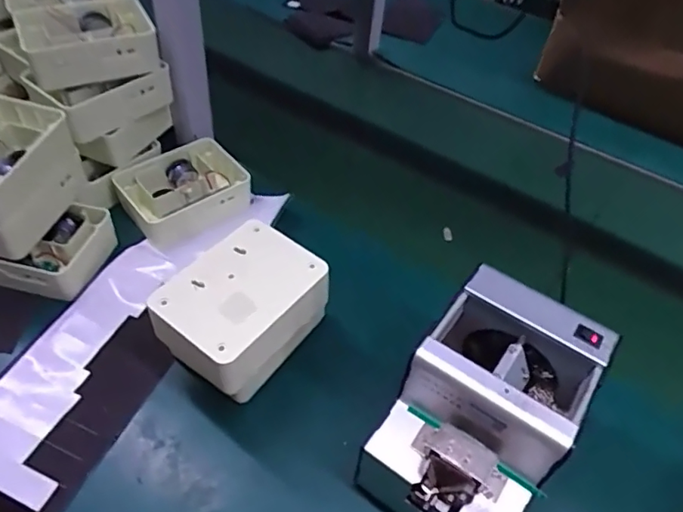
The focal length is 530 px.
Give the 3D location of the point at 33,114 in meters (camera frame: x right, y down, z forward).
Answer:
(-0.330, -0.152, 0.571)

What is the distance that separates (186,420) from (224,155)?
343 mm

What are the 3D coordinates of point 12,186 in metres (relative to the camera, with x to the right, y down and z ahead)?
(-0.330, -0.069, 0.534)

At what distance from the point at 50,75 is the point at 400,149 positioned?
50.4 centimetres

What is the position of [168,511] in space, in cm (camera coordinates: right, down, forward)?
(-14.7, 21.8, 45.4)

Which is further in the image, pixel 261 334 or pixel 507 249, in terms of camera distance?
pixel 507 249

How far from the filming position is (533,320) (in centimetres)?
43.4

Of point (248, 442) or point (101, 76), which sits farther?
point (101, 76)

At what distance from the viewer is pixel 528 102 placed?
1.077m

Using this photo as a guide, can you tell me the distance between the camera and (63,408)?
1.636 feet

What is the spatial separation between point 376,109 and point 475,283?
61.9 cm

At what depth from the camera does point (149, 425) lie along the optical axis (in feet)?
1.640

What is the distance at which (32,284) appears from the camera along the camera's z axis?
22.40 inches

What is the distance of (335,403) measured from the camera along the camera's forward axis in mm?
536

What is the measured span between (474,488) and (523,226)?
51.6 cm

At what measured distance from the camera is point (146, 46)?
61.7cm

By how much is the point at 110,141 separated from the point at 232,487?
0.418 meters

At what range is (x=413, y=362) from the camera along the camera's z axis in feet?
1.347

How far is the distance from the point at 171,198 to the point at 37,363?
0.779ft

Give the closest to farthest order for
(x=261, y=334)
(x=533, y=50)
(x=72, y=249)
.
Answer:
1. (x=261, y=334)
2. (x=72, y=249)
3. (x=533, y=50)

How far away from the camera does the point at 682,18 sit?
0.822 meters

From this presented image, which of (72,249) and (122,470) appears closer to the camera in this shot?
(122,470)

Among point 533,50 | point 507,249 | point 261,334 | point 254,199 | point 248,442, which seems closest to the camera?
point 261,334
